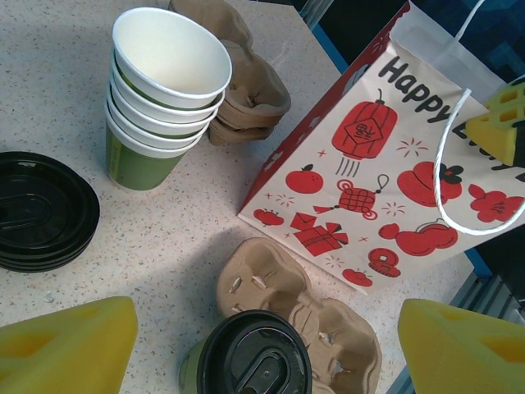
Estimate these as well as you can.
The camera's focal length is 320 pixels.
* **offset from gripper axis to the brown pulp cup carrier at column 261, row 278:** 0.7 centimetres to the left, then 18.7 centimetres down
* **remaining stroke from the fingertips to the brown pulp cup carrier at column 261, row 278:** 22.7 centimetres
